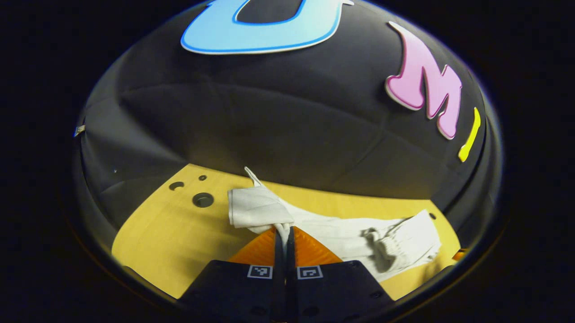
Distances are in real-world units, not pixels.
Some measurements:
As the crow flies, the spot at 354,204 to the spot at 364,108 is 30.4 cm.
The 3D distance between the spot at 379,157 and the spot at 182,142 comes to 47.8 cm.
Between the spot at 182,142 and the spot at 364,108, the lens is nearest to the spot at 364,108.
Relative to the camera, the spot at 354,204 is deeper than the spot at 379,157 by 9.3 cm.
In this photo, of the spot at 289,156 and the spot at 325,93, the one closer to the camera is the spot at 325,93.
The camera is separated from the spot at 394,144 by 25.0 cm.
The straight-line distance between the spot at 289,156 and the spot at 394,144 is 24.2 cm.
